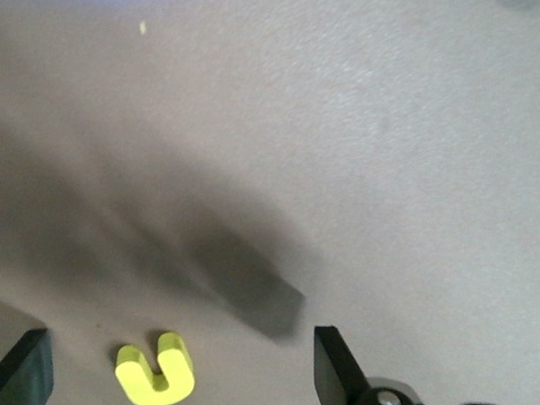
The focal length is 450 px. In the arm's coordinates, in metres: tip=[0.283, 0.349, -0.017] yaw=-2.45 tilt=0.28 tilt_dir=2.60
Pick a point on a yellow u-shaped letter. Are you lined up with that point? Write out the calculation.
Yellow u-shaped letter: at (158, 396)
Going straight down, the gripper lands at: (183, 333)
Gap right in the picture ~ -0.010 m
Gap up in the picture ~ -0.009 m
Picture right, in the arm's axes = (cos(yaw), sin(yaw)) = (cos(-2.45), sin(-2.45)) = (-0.770, -0.638)
Picture up, in the arm's axes = (-sin(yaw), cos(yaw)) = (0.638, -0.770)
Move = gap right * picture right + gap up * picture up = -0.010 * (-0.770, -0.638) + (-0.009) * (0.638, -0.770) = (0.002, 0.013) m
Goal = tip + move = (0.283, 0.349) + (0.002, 0.013) = (0.285, 0.362) m
Distance to move = sqrt(0.002**2 + 0.013**2) = 0.013 m
Lined up (within 0.02 m)? 0.013 < 0.02, so yes
